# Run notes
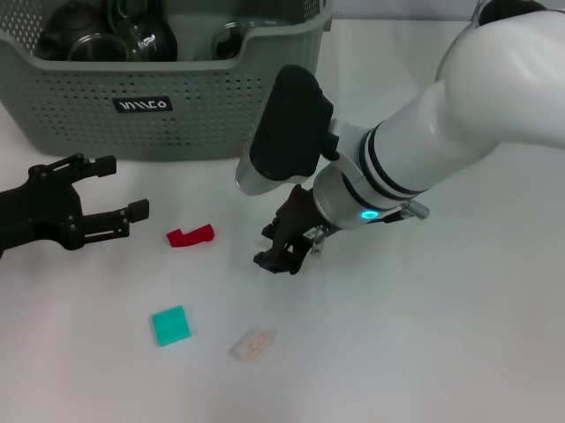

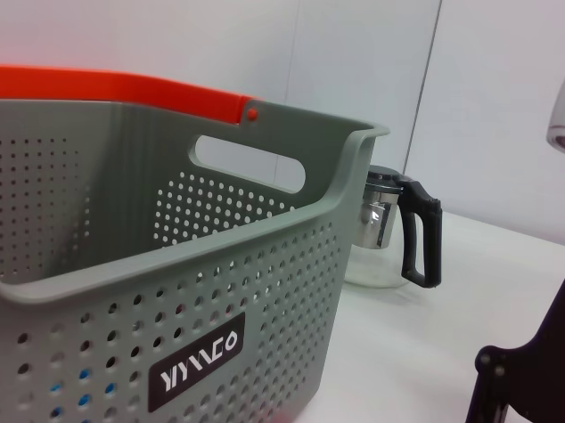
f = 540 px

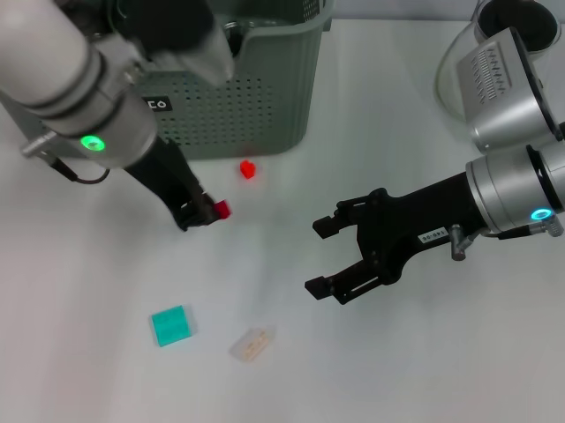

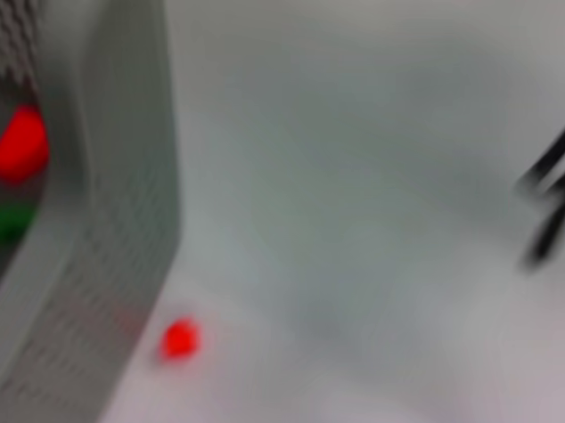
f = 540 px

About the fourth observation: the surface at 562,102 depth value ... 32.0 cm
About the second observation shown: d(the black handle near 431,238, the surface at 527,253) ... 32.6 cm
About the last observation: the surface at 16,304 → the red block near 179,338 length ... 15.0 cm
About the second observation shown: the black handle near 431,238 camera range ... 54.4 cm
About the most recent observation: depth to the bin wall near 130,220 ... 17.0 cm
